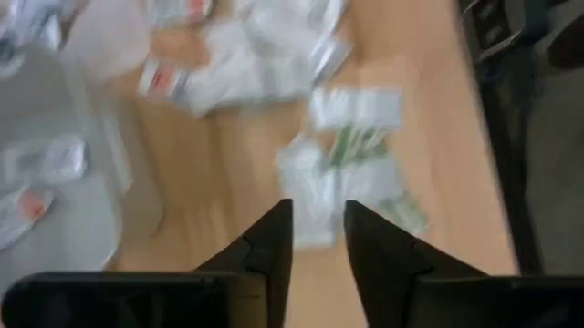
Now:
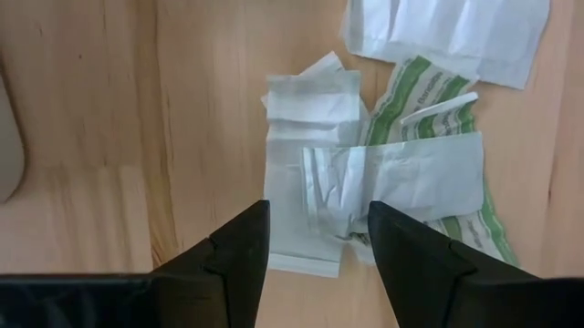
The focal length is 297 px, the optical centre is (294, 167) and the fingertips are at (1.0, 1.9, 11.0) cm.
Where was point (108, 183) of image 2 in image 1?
[204, 219]
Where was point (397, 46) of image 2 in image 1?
[334, 120]
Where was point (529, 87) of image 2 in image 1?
[403, 125]
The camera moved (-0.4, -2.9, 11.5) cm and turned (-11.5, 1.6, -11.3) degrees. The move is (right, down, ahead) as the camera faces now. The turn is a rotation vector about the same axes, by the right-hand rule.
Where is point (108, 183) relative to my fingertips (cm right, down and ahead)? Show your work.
In image 1: (204, 219)
Lens distortion: small
With the camera's turn undone = (204, 219) rotated by (11.5, -1.6, 11.3) degrees = (193, 140)
Parallax in x = 193 − 108 = 85 px
Pixels from centre = 193 − 294 = -101 px
Depth = (focal length × move right − pixels from centre × move ahead) ÷ parallax = (297 × (-0.4) − (-101) × 11.5) ÷ 85 = (-118.8 − (-1161.5)) ÷ 85 = 1042.7 ÷ 85 = 12.3 cm
Right of the camera = (x − centre x) × depth ÷ focal length = (108 − 294) × 12.3 ÷ 297 = -7.7 cm
Down from the camera = (y − centre y) × depth ÷ focal length = (183 − 167) × 12.3 ÷ 297 = 0.7 cm
From the fingertips = (right, down, depth) − fingertips = (-7.7, 0.7, 12.3) − (1.0, 1.9, 11.0) = (-8.7, -1.2, 1.3) cm
Between the fingers? no
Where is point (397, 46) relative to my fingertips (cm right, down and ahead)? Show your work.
In image 1: (334, 120)
Lens distortion: small
With the camera's turn undone = (334, 120) rotated by (11.5, -1.6, 11.3) degrees = (342, 65)
Parallax in x = 342 − 397 = -55 px
Pixels from centre = 342 − 294 = 48 px
Depth = (focal length × move right − pixels from centre × move ahead) ÷ parallax = (297 × (-0.4) − 48 × 11.5) ÷ (-55) = (-118.8 − 552) ÷ (-55) = -670.8 ÷ (-55) = 12.2 cm
Right of the camera = (x − centre x) × depth ÷ focal length = (397 − 294) × 12.2 ÷ 297 = 4.2 cm
Down from the camera = (y − centre y) × depth ÷ focal length = (46 − 167) × 12.2 ÷ 297 = -5.0 cm
From the fingertips = (right, down, depth) − fingertips = (4.2, -5.0, 12.2) − (1.0, 1.9, 11.0) = (3.2, -6.9, 1.2) cm
Between the fingers? no
